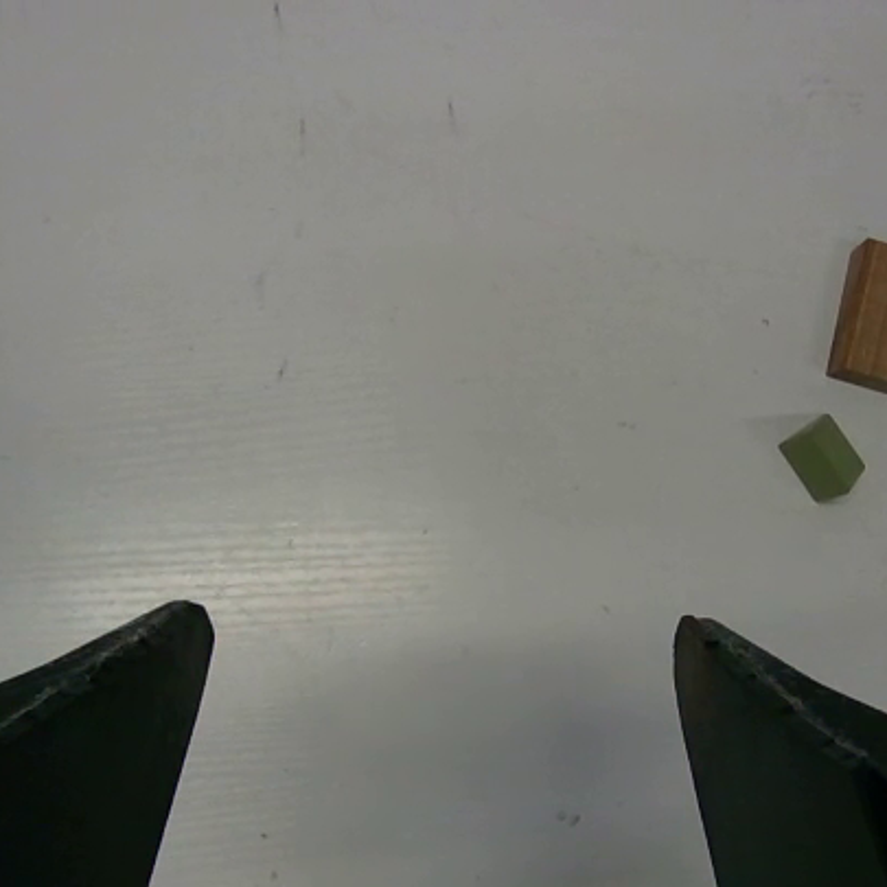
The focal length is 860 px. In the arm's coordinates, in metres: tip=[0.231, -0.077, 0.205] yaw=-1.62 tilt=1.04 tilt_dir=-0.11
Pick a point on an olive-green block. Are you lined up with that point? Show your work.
Olive-green block: at (828, 465)
Going straight down, the gripper lands at: (408, 651)
Gap right in the image: about 0.170 m
Gap up in the image: about 0.075 m
Image right, in the arm's axes = (cos(yaw), sin(yaw)) = (cos(-1.62), sin(-1.62)) = (-0.049, -0.999)
Image up, in the arm's axes = (-sin(yaw), cos(yaw)) = (0.999, -0.049)
Move = gap right * image right + gap up * image up = 0.170 * (-0.049, -0.999) + 0.075 * (0.999, -0.049) = (0.067, -0.174) m
New position = tip + move = (0.231, -0.077) + (0.067, -0.174) = (0.298, -0.251) m
Distance to move = sqrt(0.067^2 + (-0.174)^2) = 0.186 m
Lined up (within 0.02 m)? 0.186 >= 0.02, so no
